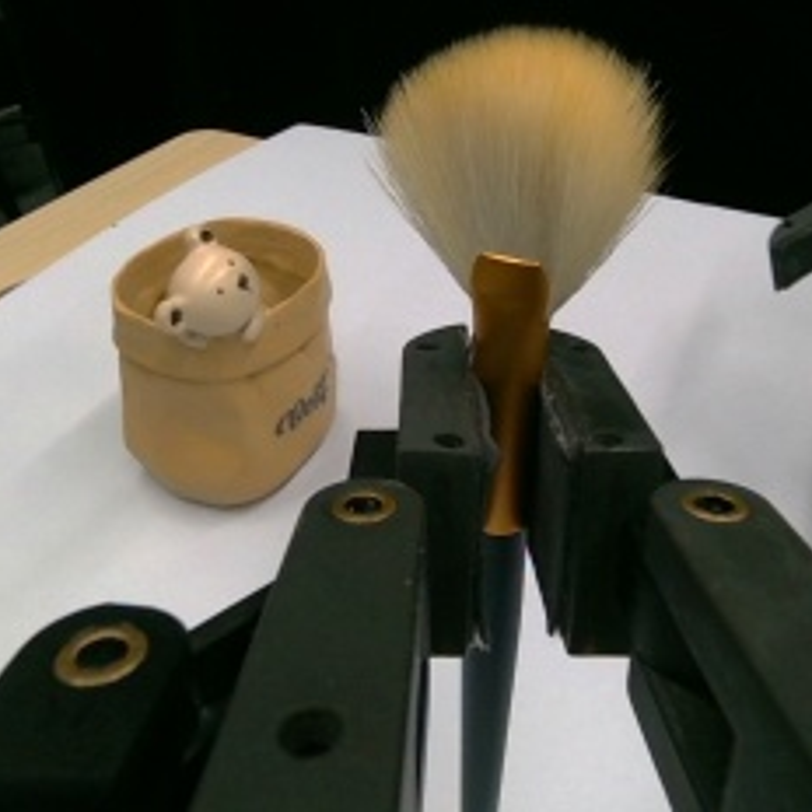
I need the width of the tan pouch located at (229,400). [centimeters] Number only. 7.2
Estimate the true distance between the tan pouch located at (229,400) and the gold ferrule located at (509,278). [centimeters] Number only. 17.7
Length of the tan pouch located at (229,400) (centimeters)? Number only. 10.6
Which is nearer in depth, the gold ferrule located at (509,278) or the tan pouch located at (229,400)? gold ferrule
